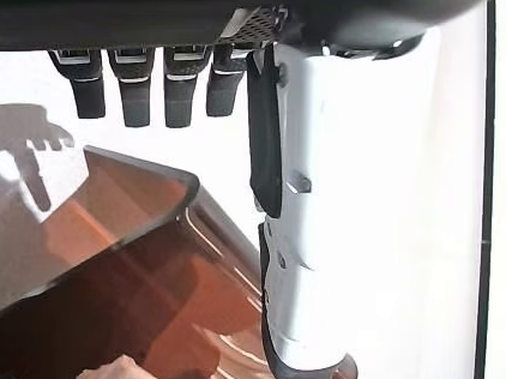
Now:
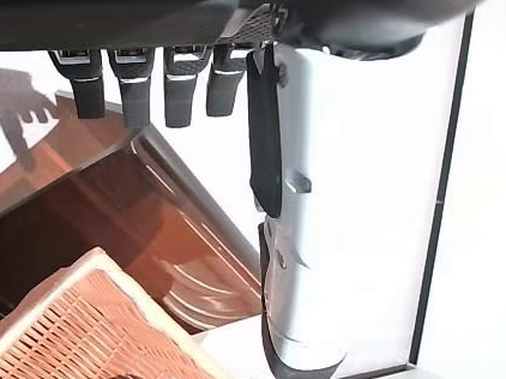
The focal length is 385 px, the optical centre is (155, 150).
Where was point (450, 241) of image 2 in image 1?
[502, 285]
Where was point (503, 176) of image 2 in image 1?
out of view
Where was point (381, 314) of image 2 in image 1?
[436, 371]
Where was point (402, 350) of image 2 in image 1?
out of view
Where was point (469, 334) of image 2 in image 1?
out of view
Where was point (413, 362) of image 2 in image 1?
out of view
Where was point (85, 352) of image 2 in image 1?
out of view
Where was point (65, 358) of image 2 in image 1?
out of view
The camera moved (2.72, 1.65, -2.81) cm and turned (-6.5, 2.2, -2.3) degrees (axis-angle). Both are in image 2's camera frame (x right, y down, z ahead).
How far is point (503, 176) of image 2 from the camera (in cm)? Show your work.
In image 1: out of view, so can't triangulate
Estimated depth ~ 138.7 cm
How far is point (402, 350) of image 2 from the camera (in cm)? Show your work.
In image 1: out of view, so can't triangulate
Estimated depth ~ 154.2 cm
